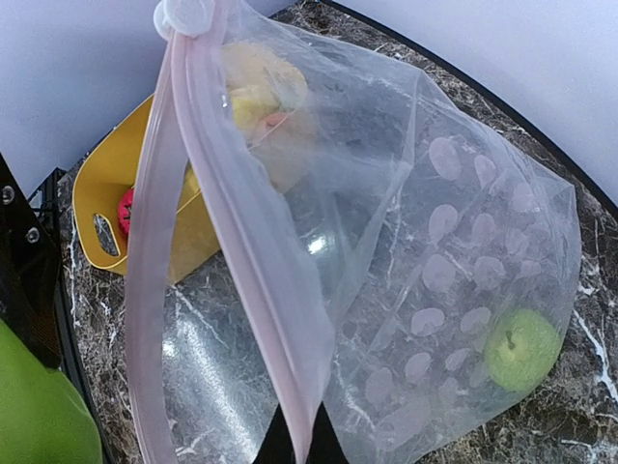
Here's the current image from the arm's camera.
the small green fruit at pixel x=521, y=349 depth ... 10.1 in
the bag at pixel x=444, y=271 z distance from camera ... 12.1 in
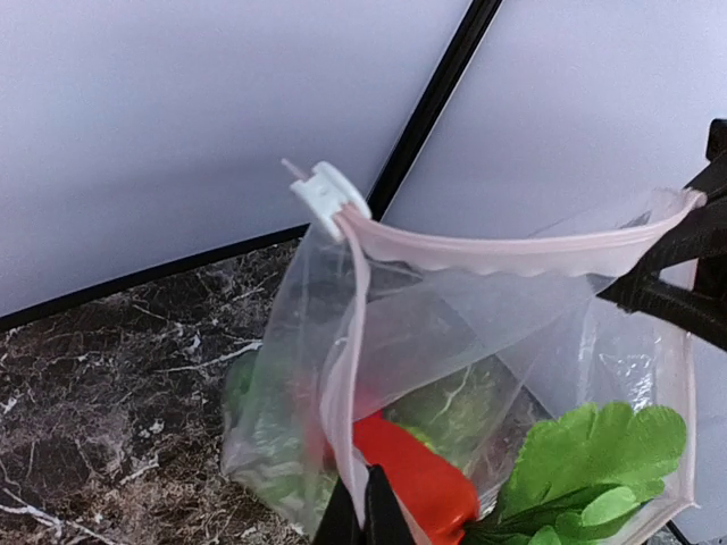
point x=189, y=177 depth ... 16.0 in
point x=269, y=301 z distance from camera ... 19.0 in
